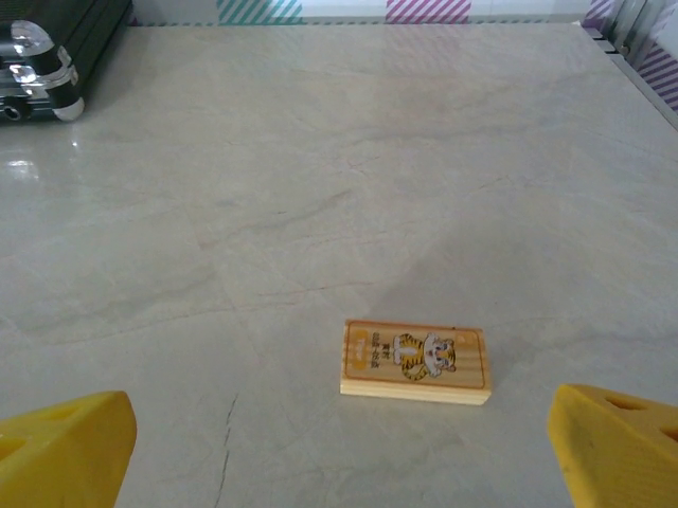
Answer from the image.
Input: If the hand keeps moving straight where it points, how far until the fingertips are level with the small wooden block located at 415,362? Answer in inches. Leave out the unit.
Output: 2.6
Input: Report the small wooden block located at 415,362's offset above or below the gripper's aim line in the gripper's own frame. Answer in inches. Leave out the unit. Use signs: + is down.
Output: 1.7
